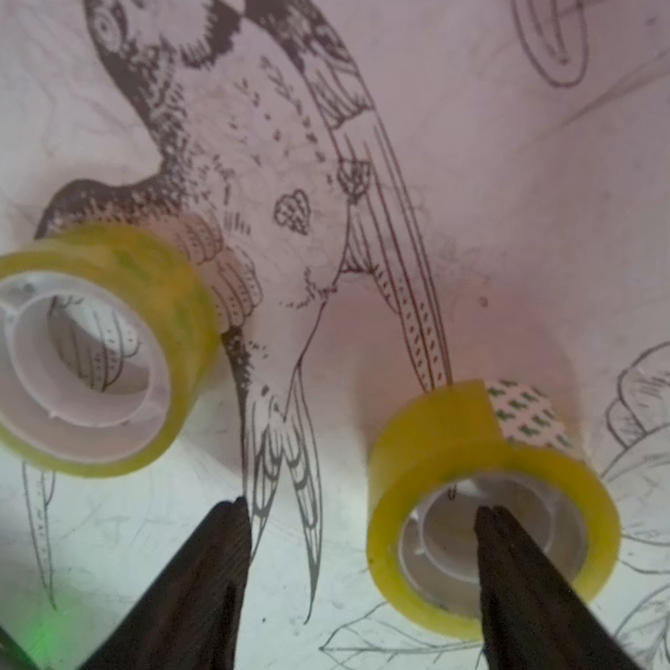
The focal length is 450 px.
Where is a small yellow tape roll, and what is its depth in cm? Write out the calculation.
Pixel: (476, 444)
Edge pixels: (367, 544), (590, 468)
Apparent span = √((590 − 367)² + (544 − 468)²) = 236 px
Physical span ≈ 4.1 cm
Distance = focal length × physical span ÷ apparent span = 450 × 4.1 ÷ 236 = 7.8 cm
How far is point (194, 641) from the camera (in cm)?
6.3
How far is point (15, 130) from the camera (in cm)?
8.3
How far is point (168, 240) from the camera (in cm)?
8.9
